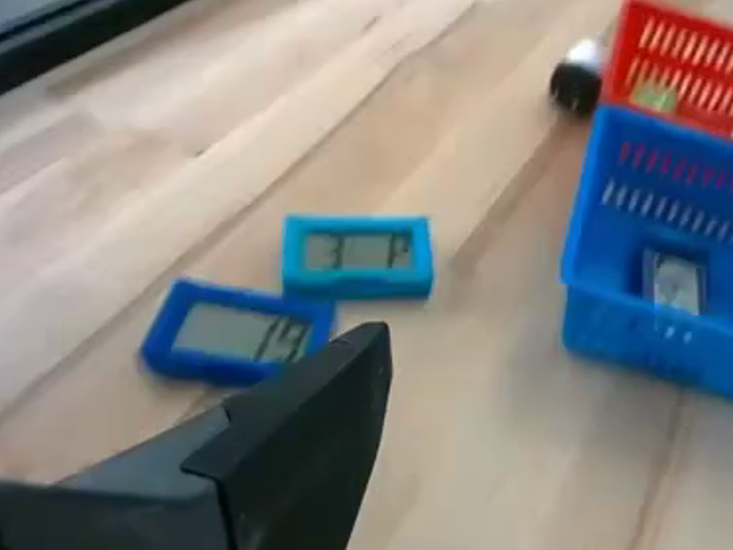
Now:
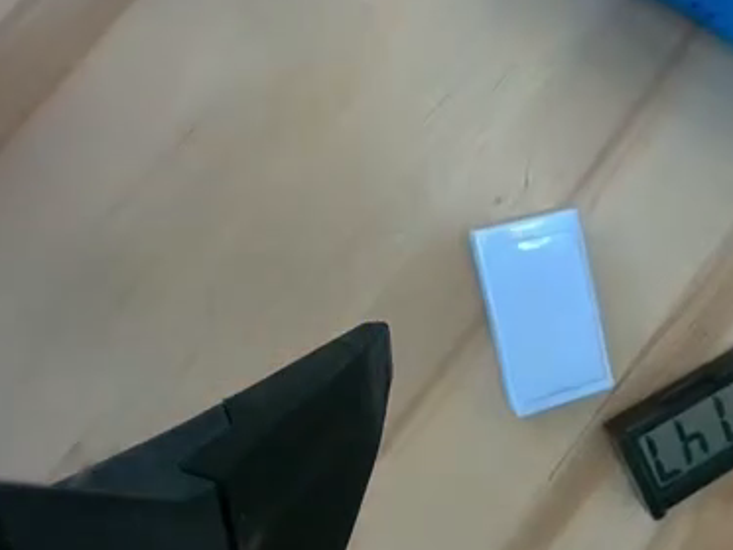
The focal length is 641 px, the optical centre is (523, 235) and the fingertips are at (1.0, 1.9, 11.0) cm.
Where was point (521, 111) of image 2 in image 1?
[562, 486]
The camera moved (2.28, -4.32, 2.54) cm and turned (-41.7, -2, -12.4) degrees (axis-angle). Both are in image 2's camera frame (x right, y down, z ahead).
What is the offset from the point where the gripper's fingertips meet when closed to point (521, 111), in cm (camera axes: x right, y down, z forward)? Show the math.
In image 1: (562, 486)
Lens distortion: small
With the camera's turn undone = (562, 486) rotated by (41.7, 2, 12.4) degrees = (583, 7)
Parallax in y = 7 − 111 = -104 px
Pixels from centre = 7 − 235 = -228 px
Depth = (focal length × move down − pixels from centre × move ahead) ÷ parallax = (641 × (-4.32) − (-228) × 2.54) ÷ (-104) = (-2769.12 − (-579.12)) ÷ (-104) = -2190 ÷ (-104) = 21.1 cm
Right of the camera = (x − centre x) × depth ÷ focal length = (521 − 523) × 21.1 ÷ 641 = -0.1 cm
Down from the camera = (y − centre y) × depth ÷ focal length = (111 − 235) × 21.1 ÷ 641 = -4.1 cm
Offset = (right, down, depth) − fingertips = (-0.1, -4.1, 21.1) − (1.0, 1.9, 11.0) = (-1.1, -6.0, 10.1) cm
Is that point where the fingertips would close? no
